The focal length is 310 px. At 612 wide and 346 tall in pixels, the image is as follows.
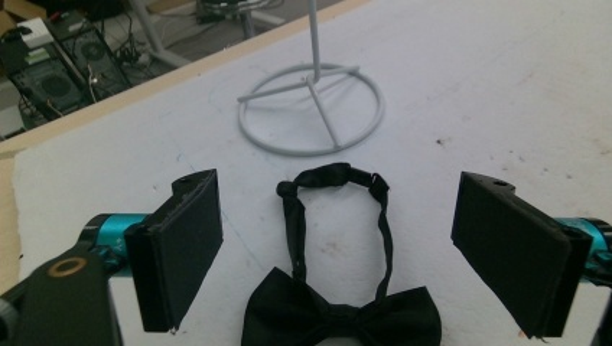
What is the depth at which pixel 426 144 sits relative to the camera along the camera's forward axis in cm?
25.3

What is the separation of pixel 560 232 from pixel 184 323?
0.184 m

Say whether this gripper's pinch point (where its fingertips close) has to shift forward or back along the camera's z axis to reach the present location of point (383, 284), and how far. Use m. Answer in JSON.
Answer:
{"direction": "forward", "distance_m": 0.067}

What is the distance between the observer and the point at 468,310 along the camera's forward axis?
169 mm

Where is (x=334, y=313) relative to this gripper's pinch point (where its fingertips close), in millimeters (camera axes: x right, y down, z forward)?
(5, 64, 46)

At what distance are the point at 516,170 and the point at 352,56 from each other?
206 millimetres

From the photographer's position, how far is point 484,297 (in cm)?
17.3

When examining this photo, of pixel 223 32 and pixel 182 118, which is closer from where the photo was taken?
pixel 182 118

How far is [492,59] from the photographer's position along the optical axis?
0.322 meters

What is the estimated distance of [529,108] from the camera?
0.883 feet

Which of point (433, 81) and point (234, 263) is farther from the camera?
point (433, 81)

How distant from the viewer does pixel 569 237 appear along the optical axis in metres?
0.063

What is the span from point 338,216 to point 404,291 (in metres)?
0.065

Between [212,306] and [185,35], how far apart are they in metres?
2.152

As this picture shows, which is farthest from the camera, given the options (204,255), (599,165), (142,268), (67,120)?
(67,120)

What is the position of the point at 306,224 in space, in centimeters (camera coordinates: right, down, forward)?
(0.0, 3.5, 21.5)

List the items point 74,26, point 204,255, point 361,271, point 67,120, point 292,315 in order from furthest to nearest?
point 74,26 → point 67,120 → point 361,271 → point 292,315 → point 204,255

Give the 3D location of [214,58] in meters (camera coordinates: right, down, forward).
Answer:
(-0.125, -0.156, 0.423)

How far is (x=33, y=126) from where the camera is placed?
1299mm

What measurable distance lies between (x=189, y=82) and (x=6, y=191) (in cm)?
19.3

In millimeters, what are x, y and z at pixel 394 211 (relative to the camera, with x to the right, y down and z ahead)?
(61, 26, 215)

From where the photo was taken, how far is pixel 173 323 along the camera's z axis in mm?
70

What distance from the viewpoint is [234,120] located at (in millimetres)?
298

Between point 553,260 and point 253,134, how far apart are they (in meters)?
0.238

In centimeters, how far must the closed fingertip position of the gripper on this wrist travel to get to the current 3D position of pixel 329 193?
11.7

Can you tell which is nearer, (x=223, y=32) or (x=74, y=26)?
(x=74, y=26)

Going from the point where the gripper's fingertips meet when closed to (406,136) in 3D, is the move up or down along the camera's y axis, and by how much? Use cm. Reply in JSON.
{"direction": "up", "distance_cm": 3.8}
